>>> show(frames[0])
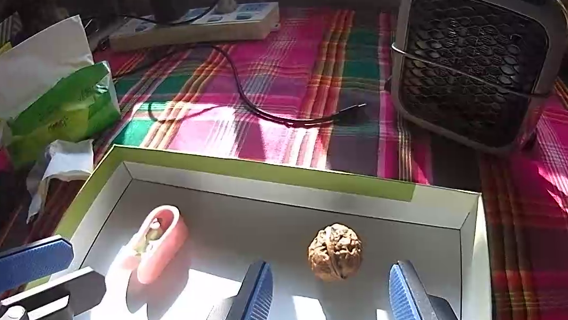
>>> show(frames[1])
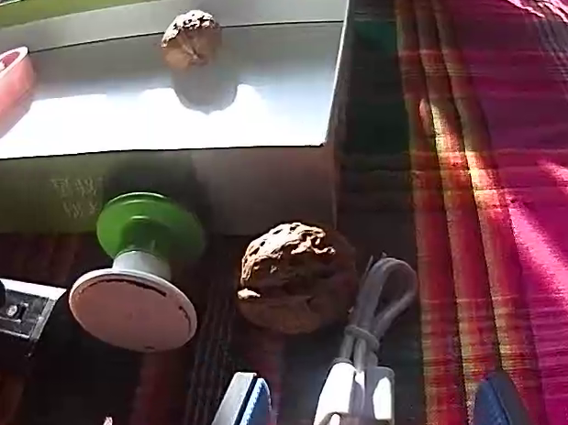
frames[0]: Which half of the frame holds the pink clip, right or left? left
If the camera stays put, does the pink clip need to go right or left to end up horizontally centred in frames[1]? right
